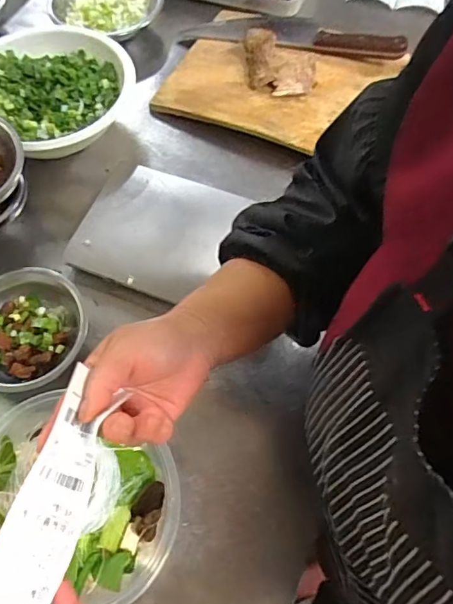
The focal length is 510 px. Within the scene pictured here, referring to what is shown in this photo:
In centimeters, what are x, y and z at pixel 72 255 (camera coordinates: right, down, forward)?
(-16.8, -5.1, 53.0)

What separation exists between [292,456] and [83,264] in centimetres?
28.6

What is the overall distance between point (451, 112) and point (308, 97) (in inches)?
17.80

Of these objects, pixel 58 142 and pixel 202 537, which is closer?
pixel 202 537

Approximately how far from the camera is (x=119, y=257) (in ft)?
1.791

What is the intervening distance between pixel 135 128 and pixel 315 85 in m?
0.229

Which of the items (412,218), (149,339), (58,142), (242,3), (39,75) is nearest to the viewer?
(412,218)

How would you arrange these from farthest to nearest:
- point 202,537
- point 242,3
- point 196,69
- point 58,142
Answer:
1. point 242,3
2. point 196,69
3. point 58,142
4. point 202,537

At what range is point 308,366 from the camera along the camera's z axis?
0.522 m

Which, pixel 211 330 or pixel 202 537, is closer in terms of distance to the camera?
pixel 211 330

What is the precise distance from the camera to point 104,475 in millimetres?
385

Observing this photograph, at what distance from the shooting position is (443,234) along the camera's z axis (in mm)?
255

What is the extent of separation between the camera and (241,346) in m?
0.379

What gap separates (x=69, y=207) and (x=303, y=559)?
44.6 centimetres

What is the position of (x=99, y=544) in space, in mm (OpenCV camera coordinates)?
(-100, 188, 380)

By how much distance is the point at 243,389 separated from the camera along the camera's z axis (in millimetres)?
512

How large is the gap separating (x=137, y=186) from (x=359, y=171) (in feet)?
0.984

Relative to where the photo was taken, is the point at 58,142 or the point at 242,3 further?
the point at 242,3

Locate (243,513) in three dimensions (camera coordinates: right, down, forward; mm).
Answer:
(12, 186, 453)

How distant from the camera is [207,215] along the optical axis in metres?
0.582

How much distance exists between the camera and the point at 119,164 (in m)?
0.618

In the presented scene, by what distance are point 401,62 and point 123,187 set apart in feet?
1.275

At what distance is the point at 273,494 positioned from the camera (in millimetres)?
464
